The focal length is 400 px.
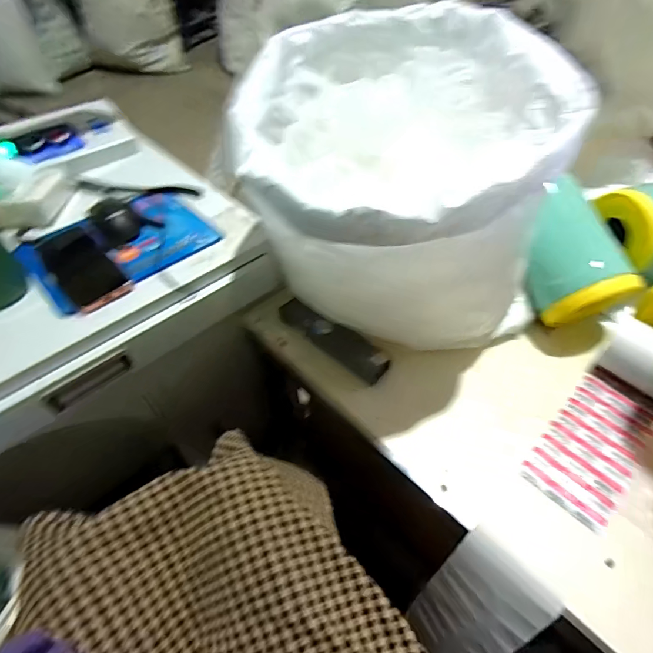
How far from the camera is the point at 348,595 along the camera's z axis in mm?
404

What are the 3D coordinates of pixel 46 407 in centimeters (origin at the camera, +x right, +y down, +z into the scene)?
(-34.2, 10.0, 49.4)

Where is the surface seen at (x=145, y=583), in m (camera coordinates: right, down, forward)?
(-0.190, 0.272, 0.417)

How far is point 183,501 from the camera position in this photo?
45.4cm

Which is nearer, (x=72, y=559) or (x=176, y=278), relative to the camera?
(x=72, y=559)

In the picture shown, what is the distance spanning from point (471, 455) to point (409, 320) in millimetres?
194

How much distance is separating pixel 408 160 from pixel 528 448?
0.39 metres

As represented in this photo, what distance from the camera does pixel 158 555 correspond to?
434 millimetres

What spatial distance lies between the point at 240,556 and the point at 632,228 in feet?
2.22

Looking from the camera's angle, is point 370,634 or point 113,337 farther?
point 113,337

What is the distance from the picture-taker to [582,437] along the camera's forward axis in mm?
524

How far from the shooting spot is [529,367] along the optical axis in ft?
1.97

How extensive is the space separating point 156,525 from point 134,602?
0.07m

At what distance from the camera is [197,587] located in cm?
42.8

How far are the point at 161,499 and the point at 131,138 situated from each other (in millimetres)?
713

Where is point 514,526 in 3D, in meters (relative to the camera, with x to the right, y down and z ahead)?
(0.221, 0.236, 0.460)

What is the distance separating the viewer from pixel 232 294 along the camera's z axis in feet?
2.06

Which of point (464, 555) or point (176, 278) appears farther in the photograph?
point (176, 278)

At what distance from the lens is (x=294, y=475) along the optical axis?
1.707ft

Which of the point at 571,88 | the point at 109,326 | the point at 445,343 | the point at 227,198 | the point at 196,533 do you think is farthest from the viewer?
the point at 227,198

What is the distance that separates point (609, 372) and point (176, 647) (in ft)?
2.14

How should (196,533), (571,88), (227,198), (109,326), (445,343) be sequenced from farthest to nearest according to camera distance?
(227,198) > (445,343) > (109,326) > (196,533) > (571,88)

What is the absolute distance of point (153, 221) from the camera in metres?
0.66
